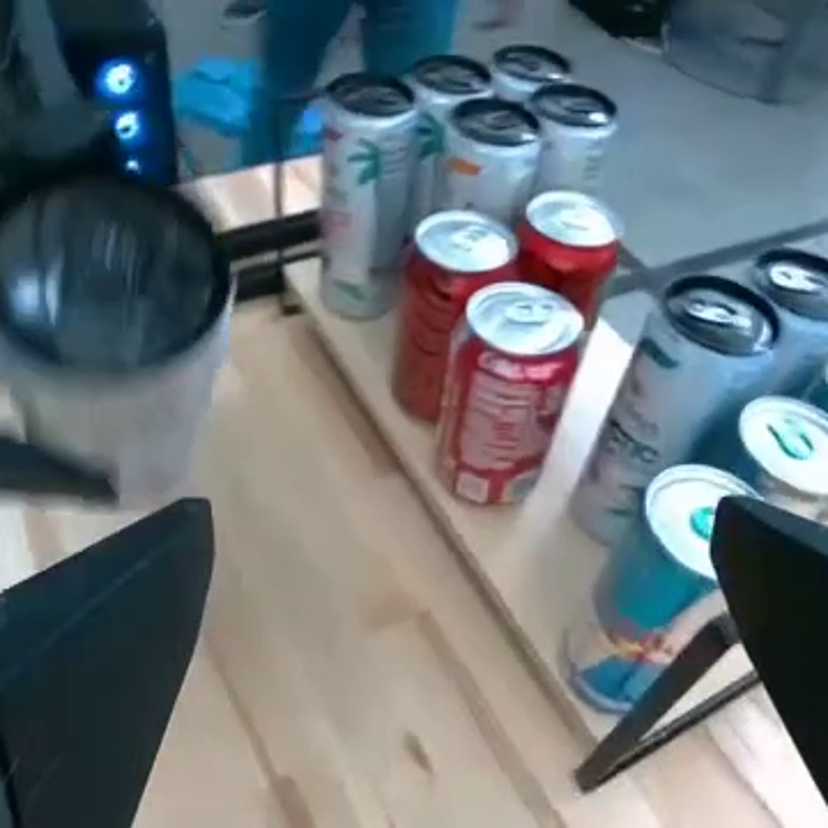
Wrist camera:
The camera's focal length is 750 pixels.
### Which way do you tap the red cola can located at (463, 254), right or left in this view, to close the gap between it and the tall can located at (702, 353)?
right

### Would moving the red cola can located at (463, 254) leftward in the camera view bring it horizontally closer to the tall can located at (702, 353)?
no

